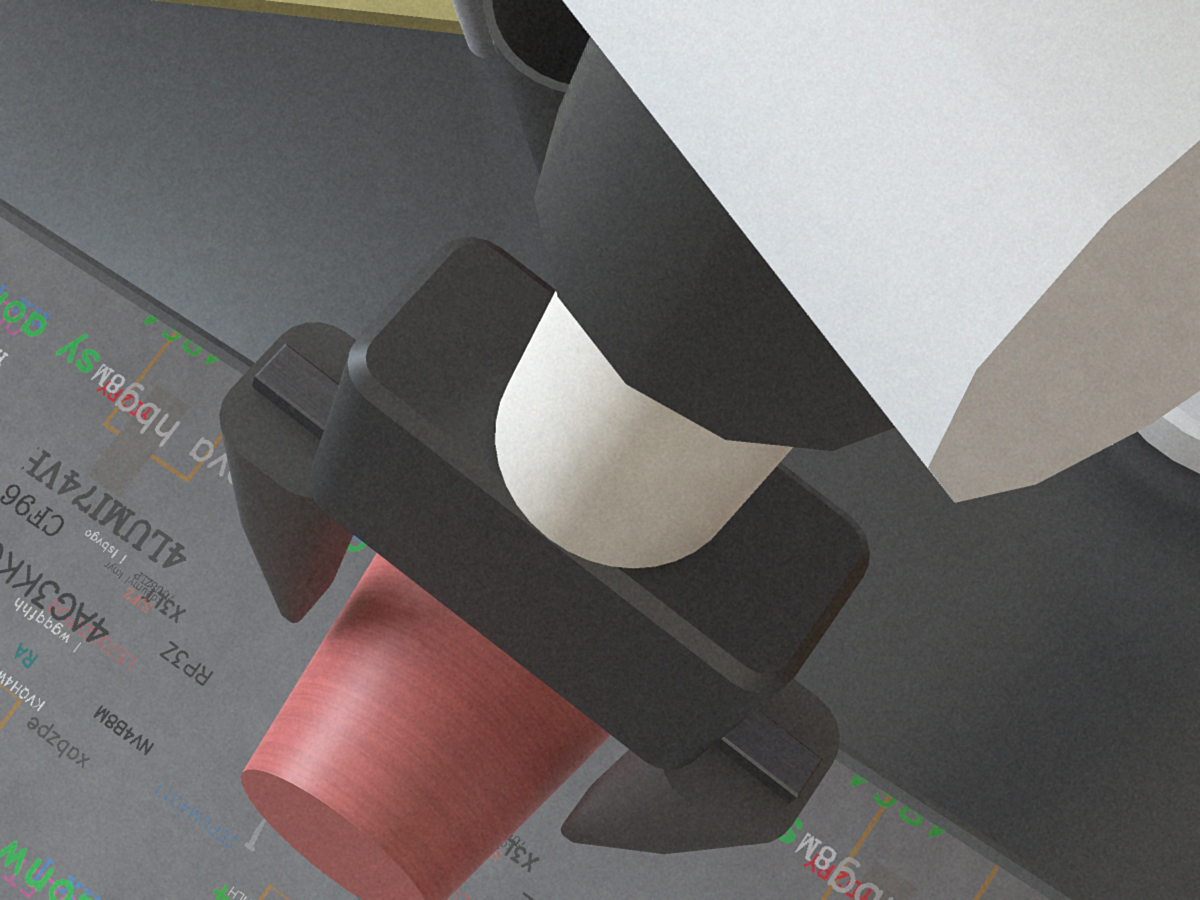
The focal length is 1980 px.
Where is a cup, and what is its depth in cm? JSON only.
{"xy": [411, 746], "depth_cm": 44.6}
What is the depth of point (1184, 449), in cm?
63.8
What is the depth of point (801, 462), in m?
0.67
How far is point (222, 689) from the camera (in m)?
1.31
